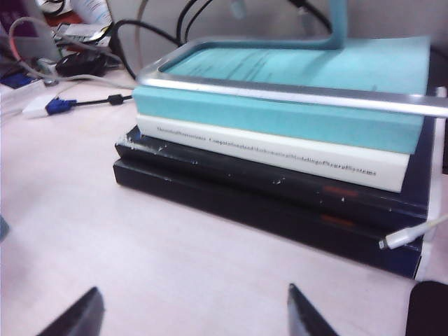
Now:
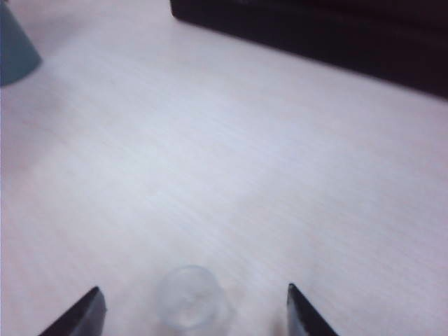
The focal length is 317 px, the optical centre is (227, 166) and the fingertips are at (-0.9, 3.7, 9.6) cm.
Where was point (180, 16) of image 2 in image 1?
[123, 183]
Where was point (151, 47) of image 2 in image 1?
[100, 211]
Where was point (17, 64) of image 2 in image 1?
out of view
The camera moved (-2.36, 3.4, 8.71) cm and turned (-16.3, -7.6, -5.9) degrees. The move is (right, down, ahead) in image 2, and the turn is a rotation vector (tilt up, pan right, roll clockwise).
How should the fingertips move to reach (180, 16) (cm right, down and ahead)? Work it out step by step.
Same point in image 1: (123, 183)
Lens distortion: small
Without the rotation = (123, 183) rotated by (16.3, 7.6, 5.9) degrees = (169, 84)
Shift in y = 84 − 16 = 68 px
Pixels from centre = 84 − 166 = -82 px
Depth = (focal length × move down − pixels from centre × move ahead) ÷ shift = (317 × 3.4 − (-82) × 8.71) ÷ 68 = (1077.8 − (-714.22)) ÷ 68 = 1792.02 ÷ 68 = 26.4 cm
Right of the camera = (x − centre x) × depth ÷ focal length = (180 − 227) × 26.4 ÷ 317 = -3.9 cm
Down from the camera = (y − centre y) × depth ÷ focal length = (16 − 166) × 26.4 ÷ 317 = -12.5 cm
From the fingertips = (right, down, depth) − fingertips = (-3.9, -12.5, 26.4) − (-0.9, 3.7, 9.6) = (-3.0, -16.2, 16.8) cm
Is that point where the fingertips would close? no
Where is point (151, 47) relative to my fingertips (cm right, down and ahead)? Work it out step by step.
Same point in image 1: (100, 211)
Lens distortion: small
Without the rotation = (100, 211) rotated by (16.3, 7.6, 5.9) degrees = (147, 109)
Shift in y = 109 − 47 = 62 px
Pixels from centre = 109 − 166 = -57 px
Depth = (focal length × move down − pixels from centre × move ahead) ÷ shift = (317 × 3.4 − (-57) × 8.71) ÷ 62 = (1077.8 − (-496.47)) ÷ 62 = 1574.27 ÷ 62 = 25.4 cm
Right of the camera = (x − centre x) × depth ÷ focal length = (151 − 227) × 25.4 ÷ 317 = -6.1 cm
Down from the camera = (y − centre y) × depth ÷ focal length = (47 − 166) × 25.4 ÷ 317 = -9.5 cm
From the fingertips = (right, down, depth) − fingertips = (-6.1, -9.5, 25.4) − (-0.9, 3.7, 9.6) = (-5.2, -13.2, 15.8) cm
Is that point where the fingertips would close? no
